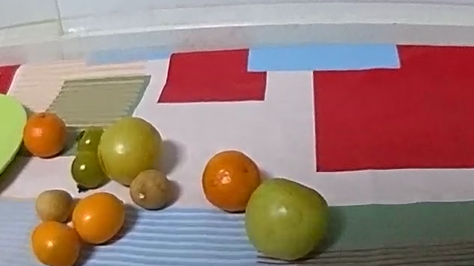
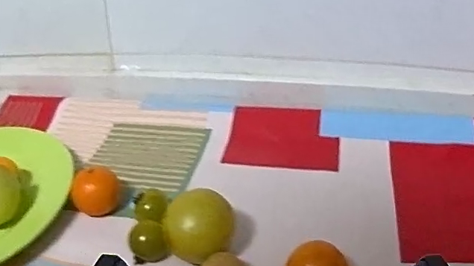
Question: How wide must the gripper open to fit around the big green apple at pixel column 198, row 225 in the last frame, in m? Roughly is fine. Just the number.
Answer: 0.05

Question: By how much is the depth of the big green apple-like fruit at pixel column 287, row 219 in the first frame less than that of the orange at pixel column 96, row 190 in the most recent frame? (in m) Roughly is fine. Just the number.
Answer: 0.08

